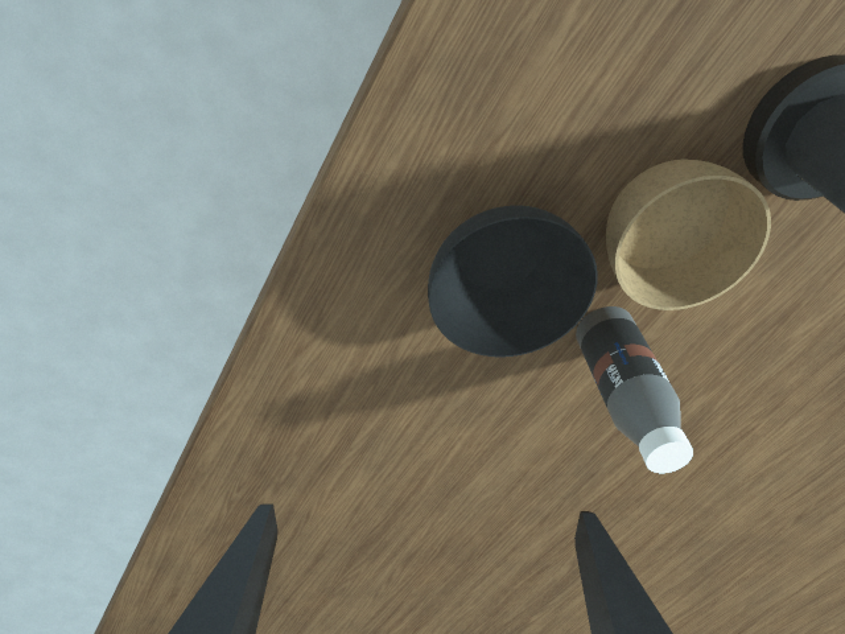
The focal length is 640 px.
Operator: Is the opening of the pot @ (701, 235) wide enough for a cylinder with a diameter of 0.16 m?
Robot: No
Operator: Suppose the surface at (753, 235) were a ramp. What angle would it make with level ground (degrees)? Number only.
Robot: 86
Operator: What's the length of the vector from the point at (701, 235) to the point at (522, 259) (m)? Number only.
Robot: 0.13
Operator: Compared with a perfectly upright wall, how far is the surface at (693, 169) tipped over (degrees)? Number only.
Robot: 5
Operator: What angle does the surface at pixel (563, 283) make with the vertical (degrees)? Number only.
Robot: 33
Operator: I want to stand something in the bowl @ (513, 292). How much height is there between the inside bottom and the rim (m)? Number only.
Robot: 0.05
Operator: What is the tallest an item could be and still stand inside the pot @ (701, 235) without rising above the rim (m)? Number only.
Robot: 0.04
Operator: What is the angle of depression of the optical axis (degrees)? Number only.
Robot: 52
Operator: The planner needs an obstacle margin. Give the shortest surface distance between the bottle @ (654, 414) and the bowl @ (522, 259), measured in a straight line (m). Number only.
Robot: 0.04
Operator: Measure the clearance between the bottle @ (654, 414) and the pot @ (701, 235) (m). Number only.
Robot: 0.03
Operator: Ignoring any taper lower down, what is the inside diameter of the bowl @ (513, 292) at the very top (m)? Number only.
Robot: 0.11
